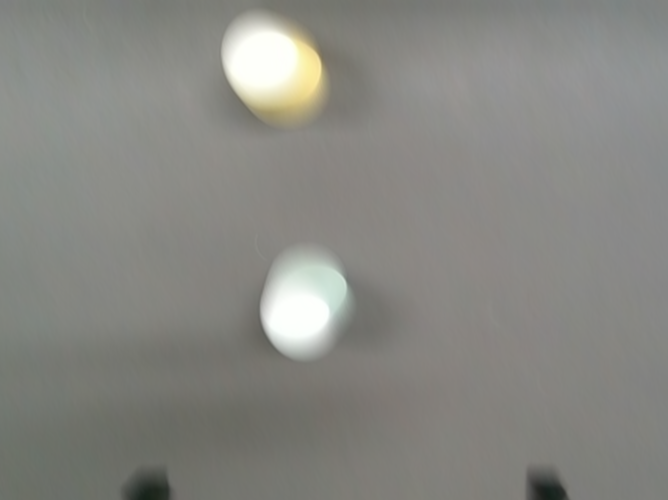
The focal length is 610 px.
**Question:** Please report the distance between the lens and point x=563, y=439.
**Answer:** Approximately 57.9 cm.

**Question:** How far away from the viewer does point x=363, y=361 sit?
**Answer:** Approximately 58.4 cm.

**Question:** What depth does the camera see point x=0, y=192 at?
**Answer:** Approximately 58.7 cm.

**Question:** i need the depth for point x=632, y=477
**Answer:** Approximately 58.0 cm.

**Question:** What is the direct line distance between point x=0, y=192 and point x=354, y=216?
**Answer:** Approximately 33.0 cm.

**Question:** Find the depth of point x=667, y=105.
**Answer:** Approximately 52.4 cm.

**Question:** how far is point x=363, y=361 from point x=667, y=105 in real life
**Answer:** Approximately 36.3 cm.

